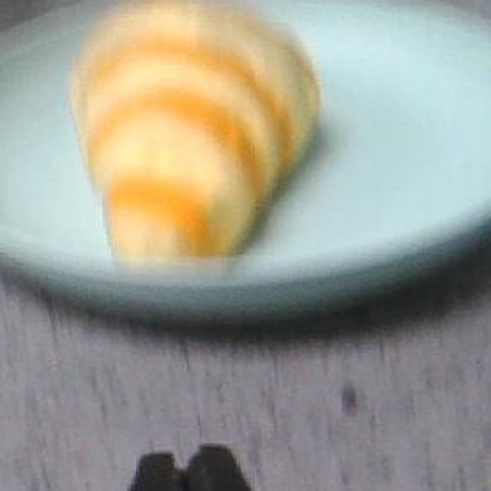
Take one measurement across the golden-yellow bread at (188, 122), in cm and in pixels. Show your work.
Real size: about 7.9 cm
Edges: (80, 146), (318, 95)
Size in pixels = sqrt((318 - 80)^2 + (146 - 95)^2) = 243 px
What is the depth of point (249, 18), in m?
0.279
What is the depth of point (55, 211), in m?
0.279
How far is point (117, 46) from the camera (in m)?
0.273
